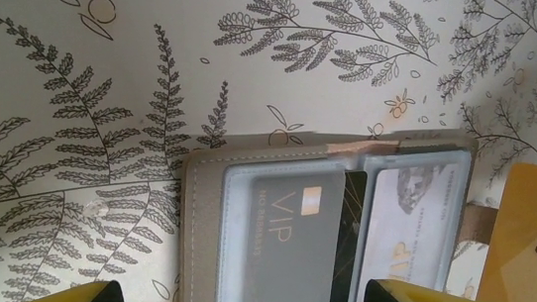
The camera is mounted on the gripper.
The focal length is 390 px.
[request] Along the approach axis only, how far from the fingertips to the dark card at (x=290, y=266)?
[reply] 1.9 in
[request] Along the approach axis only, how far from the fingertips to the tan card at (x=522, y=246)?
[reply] 2.8 in
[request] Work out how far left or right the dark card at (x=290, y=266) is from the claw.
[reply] right 0.8 in
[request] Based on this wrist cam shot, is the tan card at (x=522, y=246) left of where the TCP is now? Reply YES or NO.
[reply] NO
